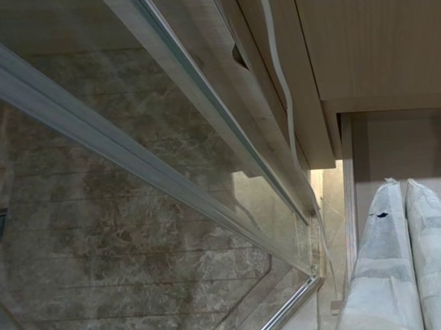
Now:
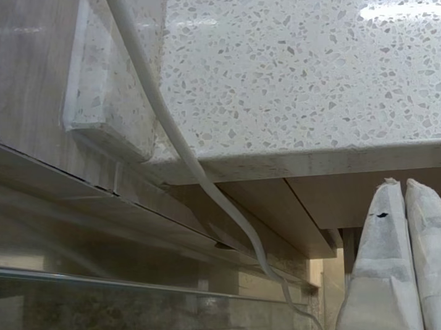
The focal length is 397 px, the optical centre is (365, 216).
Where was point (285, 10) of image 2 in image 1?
out of view
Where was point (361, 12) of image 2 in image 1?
out of view
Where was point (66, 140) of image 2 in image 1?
out of view
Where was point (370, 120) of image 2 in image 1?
out of view
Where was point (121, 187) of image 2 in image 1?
out of view
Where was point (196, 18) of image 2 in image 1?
out of view
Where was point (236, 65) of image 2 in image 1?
out of view
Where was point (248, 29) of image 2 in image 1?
out of view
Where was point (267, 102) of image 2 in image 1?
out of view
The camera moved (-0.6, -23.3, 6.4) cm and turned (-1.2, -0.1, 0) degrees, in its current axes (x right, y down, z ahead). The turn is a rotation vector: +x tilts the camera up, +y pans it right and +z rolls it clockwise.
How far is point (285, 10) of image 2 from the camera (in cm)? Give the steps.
Match in image 1: out of view, so can't triangulate
Estimated depth ~ 22.6 cm
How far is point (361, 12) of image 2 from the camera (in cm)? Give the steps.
Match in image 1: out of view, so can't triangulate
Estimated depth ~ 22.5 cm
